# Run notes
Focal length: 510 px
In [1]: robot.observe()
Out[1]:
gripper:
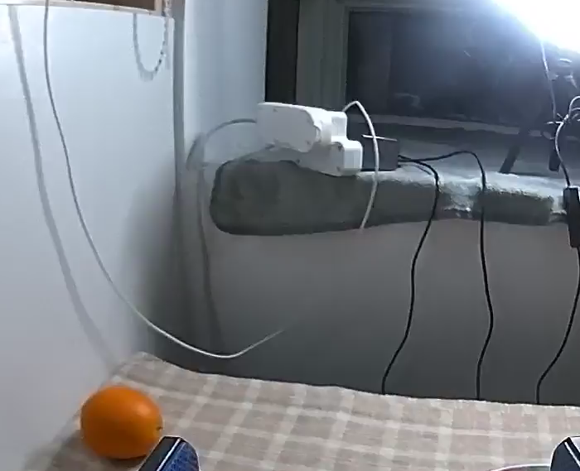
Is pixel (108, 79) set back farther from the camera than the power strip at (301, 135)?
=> No.
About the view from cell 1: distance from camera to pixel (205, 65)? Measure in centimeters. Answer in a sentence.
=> The distance from the camera to pixel (205, 65) comes out to 68.4 cm.
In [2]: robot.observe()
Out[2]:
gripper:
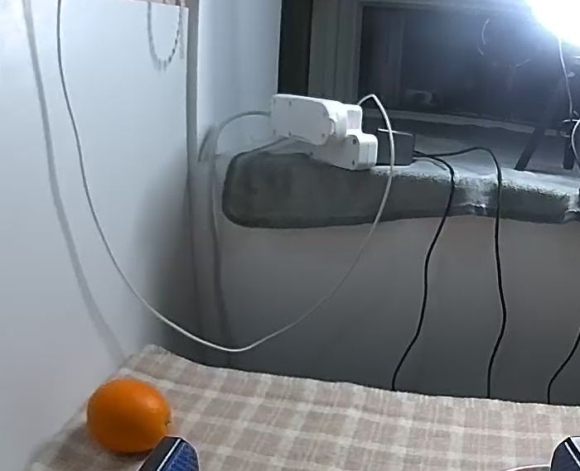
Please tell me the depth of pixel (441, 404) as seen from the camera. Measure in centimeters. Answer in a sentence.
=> The camera sees pixel (441, 404) at a depth of 46.5 cm.
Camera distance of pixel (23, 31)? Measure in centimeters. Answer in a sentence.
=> The camera is separated from pixel (23, 31) by 35.6 cm.
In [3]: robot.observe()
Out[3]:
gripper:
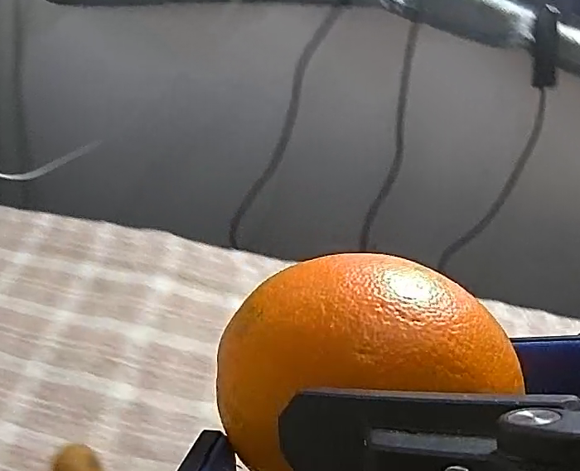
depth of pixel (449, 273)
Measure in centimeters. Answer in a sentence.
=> The range from the camera to pixel (449, 273) is 50.0 cm.
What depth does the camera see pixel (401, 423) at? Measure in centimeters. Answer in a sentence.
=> Pixel (401, 423) appears at a camera distance of 7.4 cm.
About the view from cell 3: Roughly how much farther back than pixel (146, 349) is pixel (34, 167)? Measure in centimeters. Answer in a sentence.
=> Taking pixel (146, 349) as the reference, pixel (34, 167) is farther away by 23.2 cm.
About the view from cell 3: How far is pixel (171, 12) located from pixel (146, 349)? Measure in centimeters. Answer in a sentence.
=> The vector from pixel (171, 12) to pixel (146, 349) has a length of 28.1 cm.
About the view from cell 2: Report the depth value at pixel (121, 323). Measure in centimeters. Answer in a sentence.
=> Pixel (121, 323) lies at roughly 54.3 cm from the camera.
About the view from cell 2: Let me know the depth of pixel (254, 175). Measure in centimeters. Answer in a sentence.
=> In camera coordinates, pixel (254, 175) has a depth of 63.2 cm.
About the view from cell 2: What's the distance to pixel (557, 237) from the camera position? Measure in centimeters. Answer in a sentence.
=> Relative to the camera, pixel (557, 237) sits at a depth of 52.7 cm.
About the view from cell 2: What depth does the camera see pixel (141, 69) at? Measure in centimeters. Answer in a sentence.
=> Pixel (141, 69) sits 53.1 cm from the camera.
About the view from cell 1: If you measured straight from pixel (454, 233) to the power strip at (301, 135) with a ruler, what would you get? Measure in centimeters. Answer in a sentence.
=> Pixel (454, 233) and the power strip at (301, 135) sit about 21.0 cm from each other.
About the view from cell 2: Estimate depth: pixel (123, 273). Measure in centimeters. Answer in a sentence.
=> Pixel (123, 273) sits 54.2 cm from the camera.
